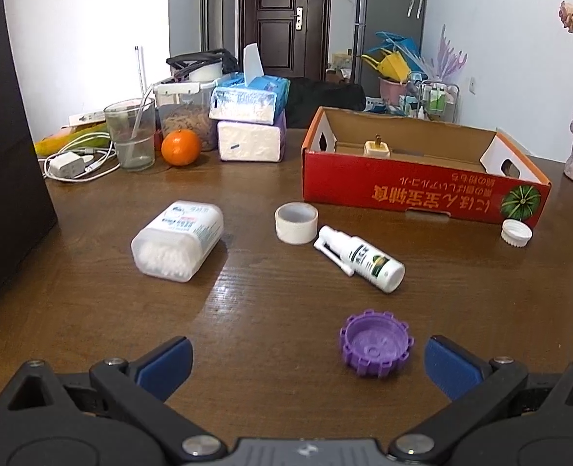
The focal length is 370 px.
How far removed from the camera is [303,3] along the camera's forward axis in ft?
12.930

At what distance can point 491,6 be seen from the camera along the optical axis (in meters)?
1.379

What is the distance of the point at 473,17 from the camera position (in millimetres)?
1599

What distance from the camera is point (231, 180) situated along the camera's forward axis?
1.680ft

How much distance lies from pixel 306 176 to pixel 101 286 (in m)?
0.262

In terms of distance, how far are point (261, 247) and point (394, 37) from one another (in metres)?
2.584

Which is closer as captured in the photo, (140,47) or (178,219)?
(178,219)

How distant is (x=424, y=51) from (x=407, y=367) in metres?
2.928

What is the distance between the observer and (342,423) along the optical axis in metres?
0.213

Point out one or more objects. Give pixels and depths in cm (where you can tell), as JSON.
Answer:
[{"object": "tape roll", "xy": [295, 222], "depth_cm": 36.9}, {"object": "glass", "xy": [130, 133]}, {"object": "cotton swab box", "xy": [177, 240], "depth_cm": 31.6}, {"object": "small plug adapter", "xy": [376, 148]}, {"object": "white cap", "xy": [516, 232], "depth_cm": 38.0}, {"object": "purple toothed cap", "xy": [374, 344], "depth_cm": 25.5}]

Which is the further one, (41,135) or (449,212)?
(41,135)

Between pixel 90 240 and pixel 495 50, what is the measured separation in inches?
72.74

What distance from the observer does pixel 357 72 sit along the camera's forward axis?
2.888m

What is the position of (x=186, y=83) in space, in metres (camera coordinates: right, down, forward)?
(-0.164, -0.242, 0.543)

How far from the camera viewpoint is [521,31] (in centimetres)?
114.5

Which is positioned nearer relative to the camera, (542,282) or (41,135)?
(542,282)

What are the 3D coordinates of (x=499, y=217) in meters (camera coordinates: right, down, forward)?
(0.273, -0.022, 0.414)

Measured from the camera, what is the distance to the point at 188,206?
36.4 cm
